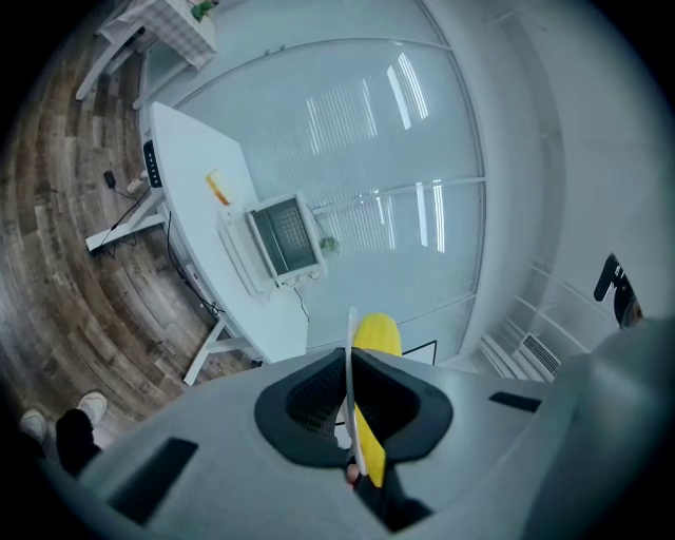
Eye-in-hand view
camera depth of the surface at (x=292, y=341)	75.5 centimeters
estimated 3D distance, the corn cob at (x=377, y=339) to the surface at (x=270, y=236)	71.4 centimeters
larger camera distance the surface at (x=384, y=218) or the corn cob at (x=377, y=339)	the surface at (x=384, y=218)
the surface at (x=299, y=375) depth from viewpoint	6.6 centimeters
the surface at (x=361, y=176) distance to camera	86.9 centimeters
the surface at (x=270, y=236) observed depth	70.3 centimeters
